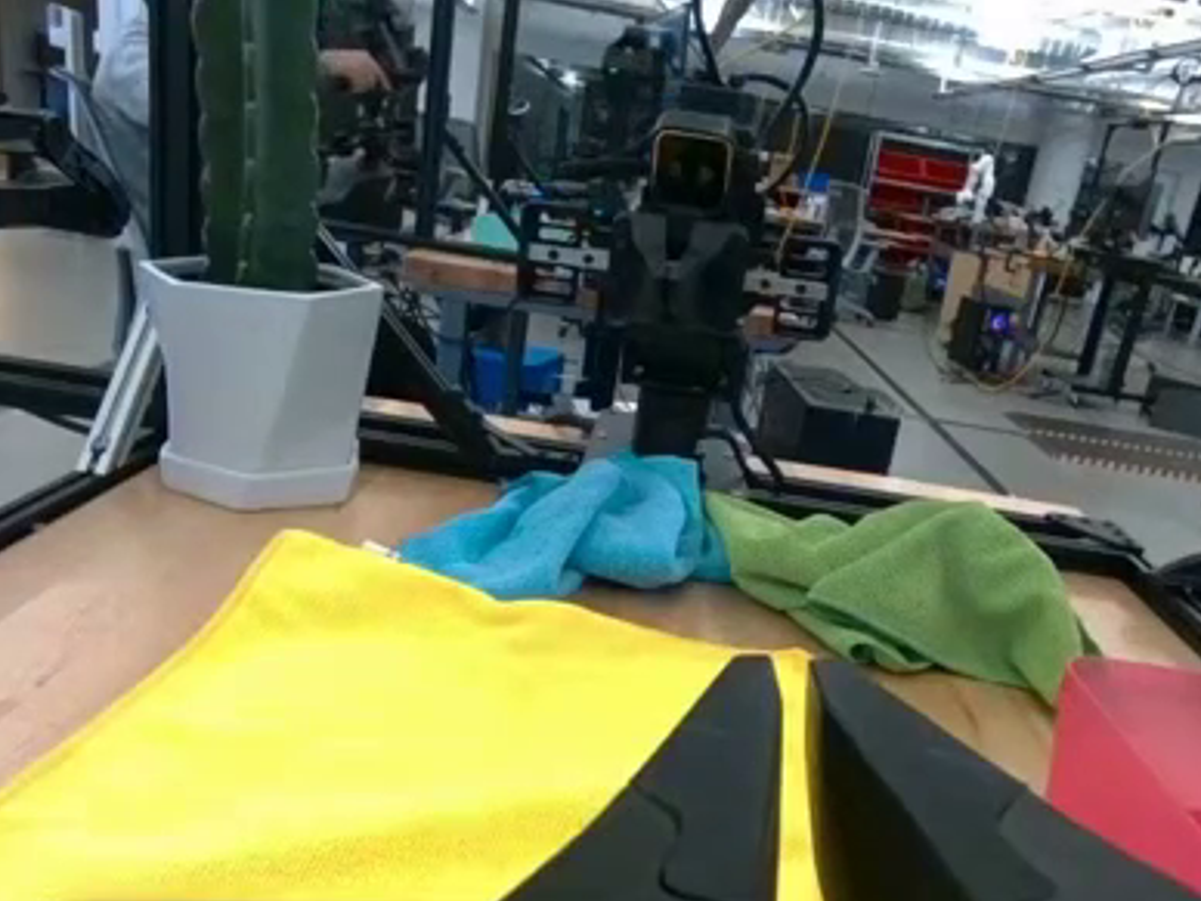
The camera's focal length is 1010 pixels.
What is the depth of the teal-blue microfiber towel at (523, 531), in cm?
64.0
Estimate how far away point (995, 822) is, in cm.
7.0
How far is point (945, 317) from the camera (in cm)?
541.6
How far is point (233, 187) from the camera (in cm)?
59.4
